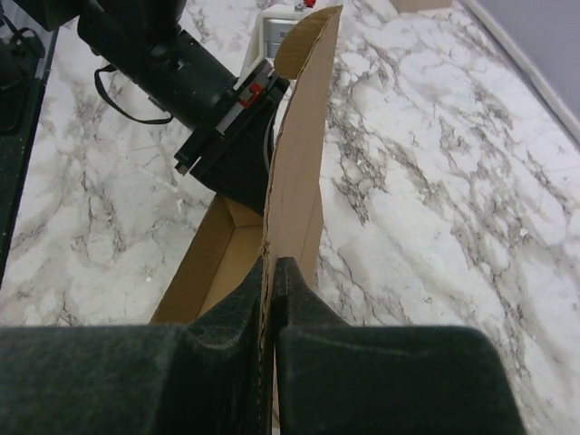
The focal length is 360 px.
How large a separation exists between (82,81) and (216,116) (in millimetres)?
370

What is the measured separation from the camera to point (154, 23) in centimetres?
22.2

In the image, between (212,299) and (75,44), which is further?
(75,44)

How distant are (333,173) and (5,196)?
37.9cm

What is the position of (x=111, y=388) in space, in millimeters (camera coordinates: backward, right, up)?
(-31, -16, -15)

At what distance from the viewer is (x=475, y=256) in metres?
0.387

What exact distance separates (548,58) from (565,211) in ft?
0.915

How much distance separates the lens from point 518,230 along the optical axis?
407mm

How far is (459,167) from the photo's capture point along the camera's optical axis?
451 mm

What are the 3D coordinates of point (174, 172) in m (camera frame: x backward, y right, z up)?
(-0.427, -0.141, 0.056)

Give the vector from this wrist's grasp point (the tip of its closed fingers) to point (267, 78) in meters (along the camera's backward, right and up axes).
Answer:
(-0.103, -0.010, 0.118)

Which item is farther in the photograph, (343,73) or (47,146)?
(343,73)

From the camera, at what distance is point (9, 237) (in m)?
0.375

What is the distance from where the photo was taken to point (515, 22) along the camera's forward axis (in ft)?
1.966

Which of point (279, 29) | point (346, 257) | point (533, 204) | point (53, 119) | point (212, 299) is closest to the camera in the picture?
point (279, 29)

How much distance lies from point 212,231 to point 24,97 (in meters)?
0.369

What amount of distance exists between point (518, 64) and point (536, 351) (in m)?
0.469

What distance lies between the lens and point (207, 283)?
30.2 centimetres

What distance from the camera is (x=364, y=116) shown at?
490 millimetres

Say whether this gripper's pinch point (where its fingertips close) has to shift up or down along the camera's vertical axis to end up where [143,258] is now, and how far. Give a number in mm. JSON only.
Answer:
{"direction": "down", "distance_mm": 23}

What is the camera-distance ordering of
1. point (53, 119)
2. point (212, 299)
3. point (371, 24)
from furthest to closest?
point (371, 24)
point (53, 119)
point (212, 299)

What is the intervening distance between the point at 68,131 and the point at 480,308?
52.8cm

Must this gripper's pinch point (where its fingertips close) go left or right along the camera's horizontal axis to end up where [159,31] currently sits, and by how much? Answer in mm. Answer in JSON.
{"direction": "left", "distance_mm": 80}

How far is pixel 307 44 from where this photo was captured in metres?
0.210

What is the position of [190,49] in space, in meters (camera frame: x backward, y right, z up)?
(-0.256, -0.073, 0.123)

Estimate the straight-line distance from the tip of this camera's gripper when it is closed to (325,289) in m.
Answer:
0.221

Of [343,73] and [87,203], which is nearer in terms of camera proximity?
[87,203]
